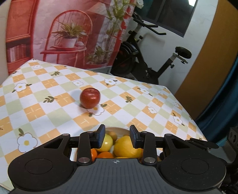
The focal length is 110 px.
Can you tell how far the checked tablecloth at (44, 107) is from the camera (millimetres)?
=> Around 279 millimetres.
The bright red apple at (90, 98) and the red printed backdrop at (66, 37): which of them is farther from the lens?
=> The red printed backdrop.
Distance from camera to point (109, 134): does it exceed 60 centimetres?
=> No.
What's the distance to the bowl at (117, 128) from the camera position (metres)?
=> Around 0.284 metres.
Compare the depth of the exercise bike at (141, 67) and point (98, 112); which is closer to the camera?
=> Point (98, 112).
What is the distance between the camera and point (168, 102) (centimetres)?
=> Around 55.5 centimetres.
